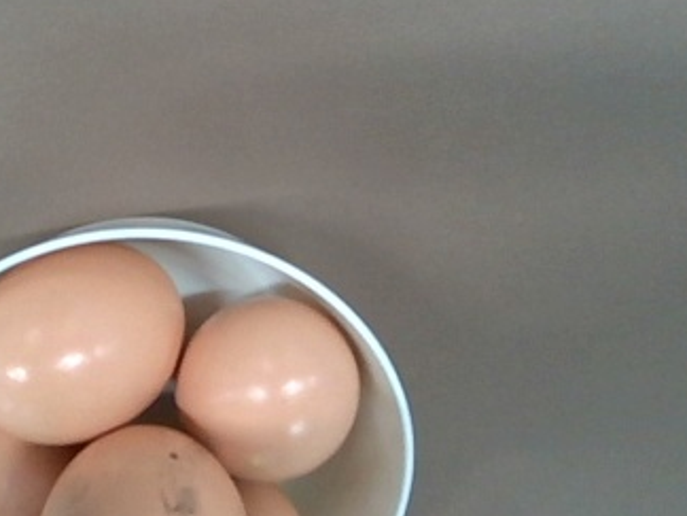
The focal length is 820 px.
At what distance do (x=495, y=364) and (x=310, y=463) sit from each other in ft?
0.239

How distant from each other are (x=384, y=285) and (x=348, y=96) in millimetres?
51

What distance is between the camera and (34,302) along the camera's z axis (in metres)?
0.160

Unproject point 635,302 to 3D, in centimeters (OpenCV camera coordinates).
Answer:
(7.8, 1.2, 23.8)

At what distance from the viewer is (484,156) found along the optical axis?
8.41 inches

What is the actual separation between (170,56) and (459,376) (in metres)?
0.116

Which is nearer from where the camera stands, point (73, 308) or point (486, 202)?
point (73, 308)

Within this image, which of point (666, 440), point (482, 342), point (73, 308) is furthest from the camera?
point (666, 440)

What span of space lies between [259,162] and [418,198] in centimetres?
4.2

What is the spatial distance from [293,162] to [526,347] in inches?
3.32

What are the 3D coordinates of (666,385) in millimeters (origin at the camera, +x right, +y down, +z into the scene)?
(90, 36, 249)

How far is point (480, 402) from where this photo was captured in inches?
9.38

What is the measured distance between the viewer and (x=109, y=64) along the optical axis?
18.6cm

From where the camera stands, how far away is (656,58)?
21.5cm

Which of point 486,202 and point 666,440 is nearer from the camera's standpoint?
point 486,202

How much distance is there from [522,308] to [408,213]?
0.043 m

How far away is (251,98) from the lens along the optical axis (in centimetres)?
19.6

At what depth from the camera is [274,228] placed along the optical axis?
0.208 metres

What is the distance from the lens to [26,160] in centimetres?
18.9

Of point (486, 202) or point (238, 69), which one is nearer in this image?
point (238, 69)

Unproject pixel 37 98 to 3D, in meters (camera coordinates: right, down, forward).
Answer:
(-0.072, -0.038, 0.185)

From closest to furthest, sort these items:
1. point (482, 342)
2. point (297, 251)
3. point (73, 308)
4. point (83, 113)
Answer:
point (73, 308) → point (83, 113) → point (297, 251) → point (482, 342)

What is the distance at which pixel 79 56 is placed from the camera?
184 millimetres
